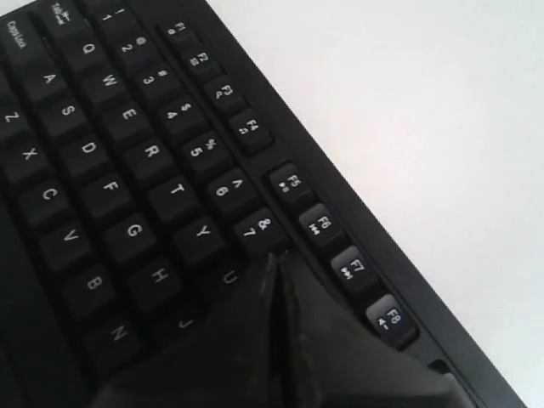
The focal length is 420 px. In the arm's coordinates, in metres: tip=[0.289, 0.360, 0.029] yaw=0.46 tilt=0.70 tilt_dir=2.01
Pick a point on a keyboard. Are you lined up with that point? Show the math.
Keyboard: at (127, 153)
Spot straight below the gripper: (274, 309)
Gap right in the picture ≈ -0.055 m
Gap up in the picture ≈ 0.055 m
Picture right, in the arm's axes = (cos(yaw), sin(yaw)) = (cos(0.46), sin(0.46)) = (0.896, 0.444)
Picture up, in the arm's axes = (-sin(yaw), cos(yaw)) = (-0.444, 0.896)
Move = gap right × picture right + gap up × picture up = -0.055 × (0.896, 0.444) + 0.055 × (-0.444, 0.896) = (-0.074, 0.025) m
Target = tip + move = (0.289, 0.360) + (-0.074, 0.025) = (0.215, 0.385) m
Length of the move = √((-0.074)² + 0.025²) = 0.078 m
Lined up (within 0.02 m)? 0.078 ≥ 0.02, so no
